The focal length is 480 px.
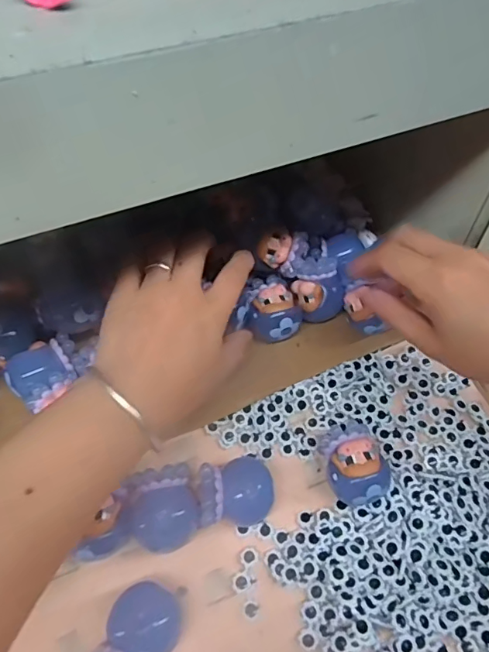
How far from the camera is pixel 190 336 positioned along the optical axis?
0.282 metres

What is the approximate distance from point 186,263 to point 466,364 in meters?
0.175

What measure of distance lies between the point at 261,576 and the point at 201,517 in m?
0.052

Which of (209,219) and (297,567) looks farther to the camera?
(209,219)

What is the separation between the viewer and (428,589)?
0.299m

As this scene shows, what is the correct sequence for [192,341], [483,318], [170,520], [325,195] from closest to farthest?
[483,318]
[192,341]
[170,520]
[325,195]

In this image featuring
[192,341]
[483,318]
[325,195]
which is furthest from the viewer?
[325,195]

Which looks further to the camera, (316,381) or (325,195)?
(325,195)

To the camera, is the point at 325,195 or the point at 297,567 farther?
the point at 325,195

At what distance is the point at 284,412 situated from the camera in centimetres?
36.9

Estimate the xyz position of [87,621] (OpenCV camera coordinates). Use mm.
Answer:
(-94, 176, 309)

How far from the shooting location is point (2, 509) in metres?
0.202

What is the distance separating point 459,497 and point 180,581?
188 mm

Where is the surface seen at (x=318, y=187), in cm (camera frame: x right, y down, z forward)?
(7.3, -13.8, 45.9)

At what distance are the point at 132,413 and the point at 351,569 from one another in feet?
0.555

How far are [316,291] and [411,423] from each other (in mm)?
122

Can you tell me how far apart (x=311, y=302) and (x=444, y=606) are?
0.699 ft

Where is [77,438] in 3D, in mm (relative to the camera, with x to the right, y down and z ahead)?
(-76, 51, 228)

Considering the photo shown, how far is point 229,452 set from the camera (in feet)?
1.157

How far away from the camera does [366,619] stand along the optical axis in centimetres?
29.4

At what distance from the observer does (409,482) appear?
0.334 meters

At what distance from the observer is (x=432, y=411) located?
369 millimetres

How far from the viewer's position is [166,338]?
27.7 centimetres
